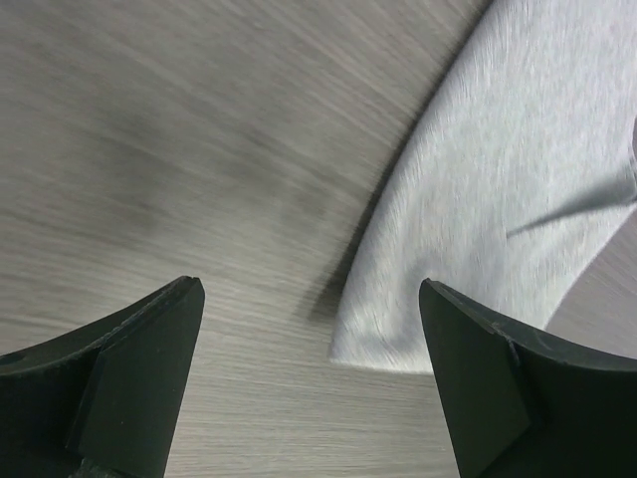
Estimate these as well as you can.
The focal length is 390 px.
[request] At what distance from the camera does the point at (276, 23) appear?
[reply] 16.4 centimetres.
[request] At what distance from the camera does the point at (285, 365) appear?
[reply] 23.4 centimetres.
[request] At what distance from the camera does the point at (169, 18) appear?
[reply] 14.5 centimetres.
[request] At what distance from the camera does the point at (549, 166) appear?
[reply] 28.3 centimetres.
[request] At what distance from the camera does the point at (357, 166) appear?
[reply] 20.9 centimetres.
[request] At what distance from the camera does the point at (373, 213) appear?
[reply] 22.5 centimetres.
